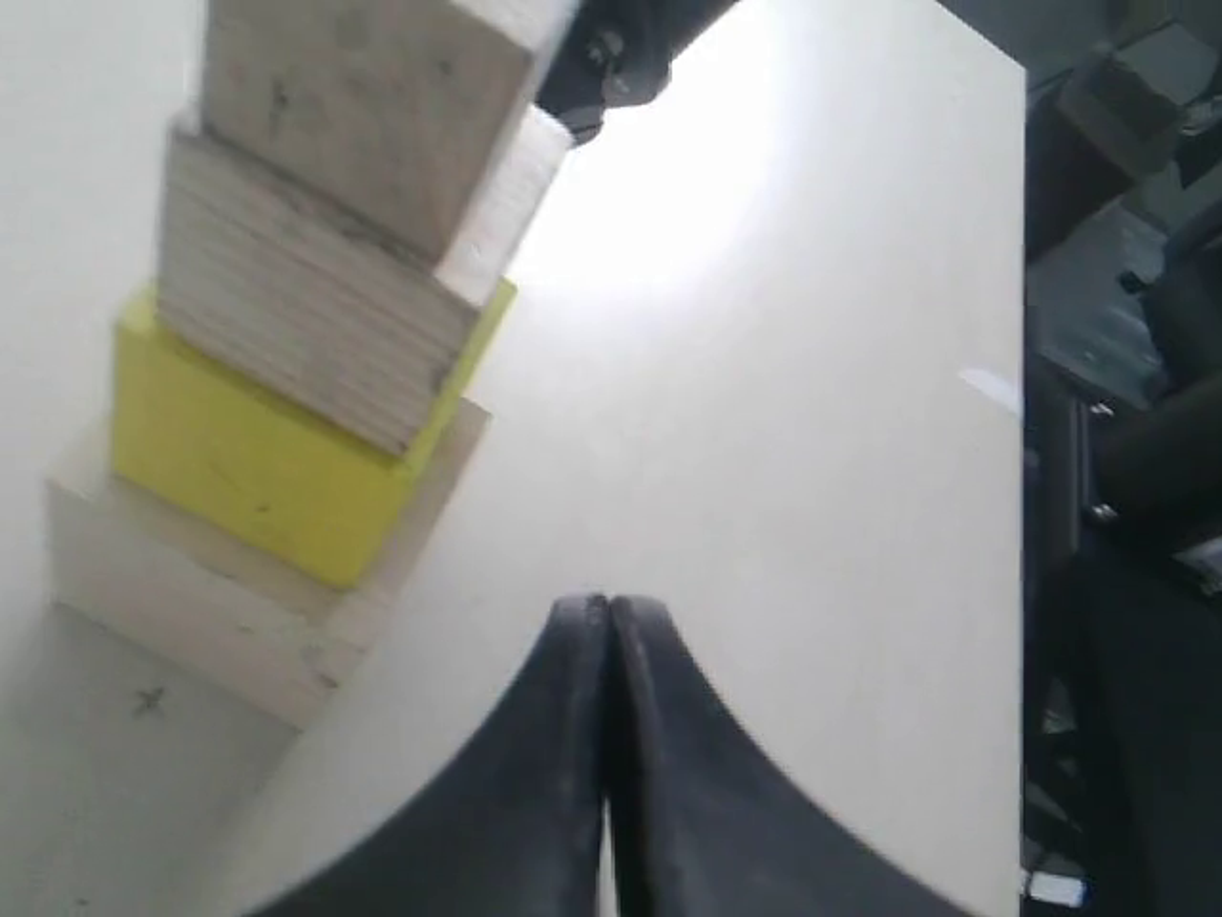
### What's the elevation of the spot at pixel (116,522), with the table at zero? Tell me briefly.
Its height is 0.081m.

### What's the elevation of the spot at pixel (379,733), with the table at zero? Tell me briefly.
Its height is 0.000m.

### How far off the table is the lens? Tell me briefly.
The camera is at 0.299m.

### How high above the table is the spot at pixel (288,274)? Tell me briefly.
Its height is 0.173m.

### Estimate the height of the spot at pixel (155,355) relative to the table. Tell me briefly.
It's 0.138m up.

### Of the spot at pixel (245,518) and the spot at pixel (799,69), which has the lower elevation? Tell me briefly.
It's the spot at pixel (799,69).

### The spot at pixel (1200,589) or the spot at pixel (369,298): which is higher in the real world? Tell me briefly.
It's the spot at pixel (369,298).

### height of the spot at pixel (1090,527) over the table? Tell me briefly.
It's 0.024m up.

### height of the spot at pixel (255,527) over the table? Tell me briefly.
It's 0.094m up.

